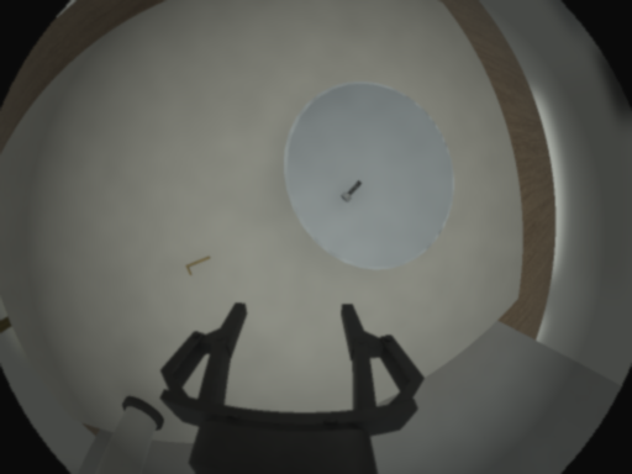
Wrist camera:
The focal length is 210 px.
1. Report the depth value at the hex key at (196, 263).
207 mm.
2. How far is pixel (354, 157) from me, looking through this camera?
227 mm.
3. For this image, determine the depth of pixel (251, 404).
247 mm.
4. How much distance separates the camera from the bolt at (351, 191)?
222 mm.
